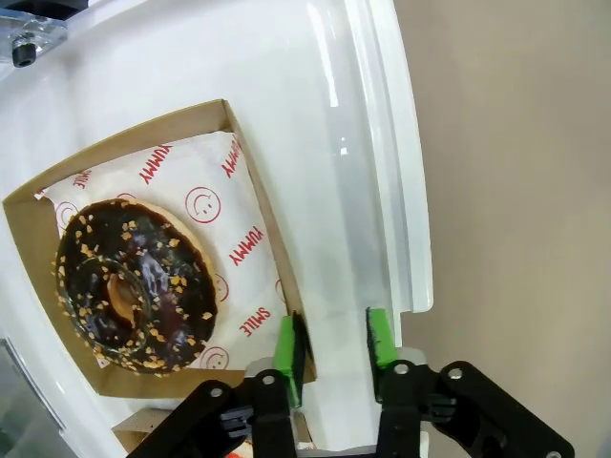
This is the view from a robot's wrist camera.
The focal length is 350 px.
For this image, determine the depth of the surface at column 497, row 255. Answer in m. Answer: I'd say 0.170 m.
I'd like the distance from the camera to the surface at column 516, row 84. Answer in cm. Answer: About 14.0 cm.
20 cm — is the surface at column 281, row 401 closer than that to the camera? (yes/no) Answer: yes
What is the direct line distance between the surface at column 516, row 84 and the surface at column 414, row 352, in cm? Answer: About 13.7 cm apart.
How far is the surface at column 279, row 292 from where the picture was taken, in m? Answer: Depth: 0.175 m.
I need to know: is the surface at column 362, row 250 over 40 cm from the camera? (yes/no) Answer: no
